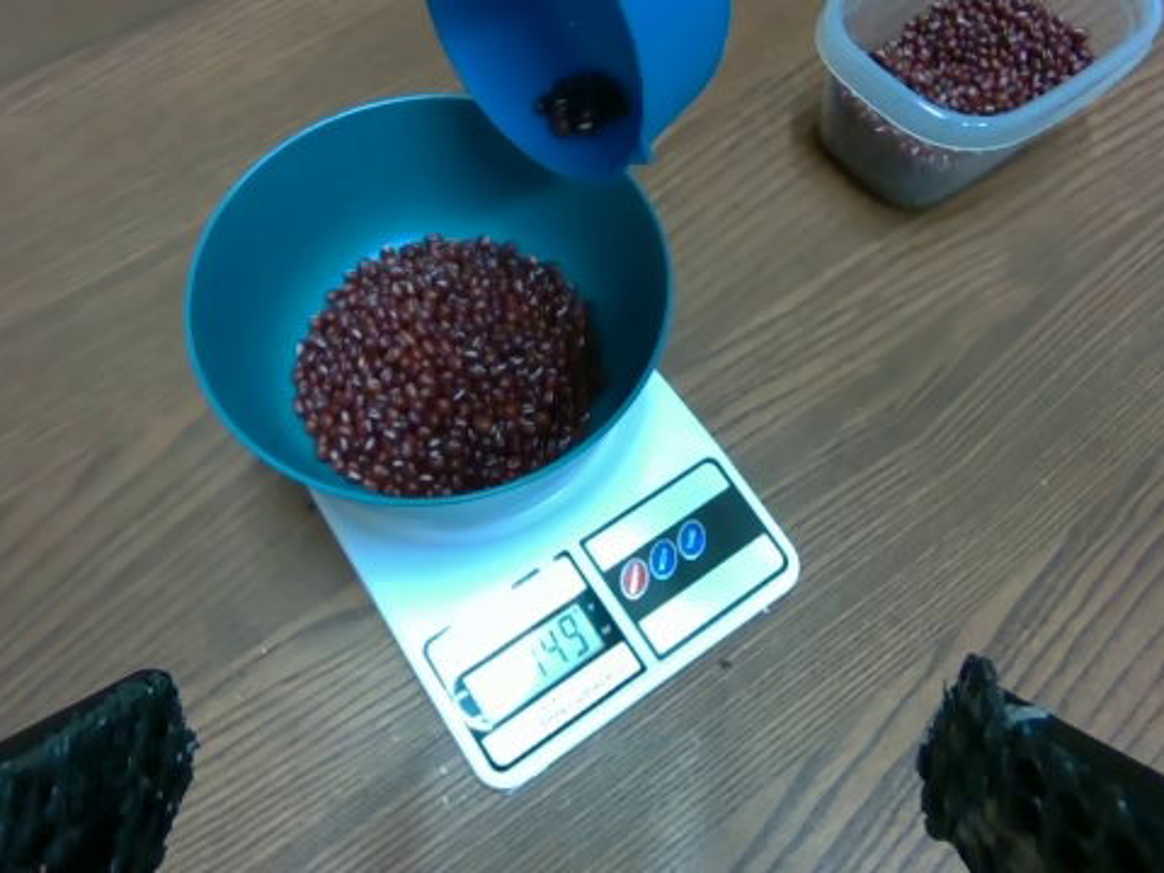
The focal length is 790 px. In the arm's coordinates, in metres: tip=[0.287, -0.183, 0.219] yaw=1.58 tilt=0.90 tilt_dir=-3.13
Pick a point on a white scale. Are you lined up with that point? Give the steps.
White scale: pixel (551, 602)
Going straight down, the gripper lands at: (561, 786)
Offset right in the picture ≈ -0.005 m
Offset up in the picture ≈ 0.065 m
Picture right, in the arm's axes = (cos(yaw), sin(yaw)) = (cos(1.58), sin(1.58)) = (-0.009, 1.000)
Picture up, in the arm's axes = (-sin(yaw), cos(yaw)) = (-1.000, -0.009)
Move = offset right × picture right + offset up × picture up = -0.005 × (-0.009, 1.000) + 0.065 × (-1.000, -0.009) = (-0.065, -0.006) m
Target = tip + move = (0.287, -0.183) + (-0.065, -0.006) = (0.222, -0.189) m
Length of the move = √((-0.065)² + (-0.006)²) = 0.065 m
Lined up (within 0.02 m)? 0.065 ≥ 0.02, so no
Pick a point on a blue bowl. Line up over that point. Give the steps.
Blue bowl: pixel (401, 170)
Going straight down, the gripper lands at: (561, 786)
Offset right in the picture ≈ -0.070 m
Offset up in the picture ≈ 0.228 m
Picture right, in the arm's axes = (cos(yaw), sin(yaw)) = (cos(1.58), sin(1.58)) = (-0.009, 1.000)
Picture up, in the arm's axes = (-sin(yaw), cos(yaw)) = (-1.000, -0.009)
Move = offset right × picture right + offset up × picture up = -0.070 × (-0.009, 1.000) + 0.228 × (-1.000, -0.009) = (-0.227, -0.072) m
Target = tip + move = (0.287, -0.183) + (-0.227, -0.072) = (0.060, -0.255) m
Length of the move = √((-0.227)² + (-0.072)²) = 0.238 m
Lined up to begin with (within 0.02 m)? 0.238 ≥ 0.02, so no
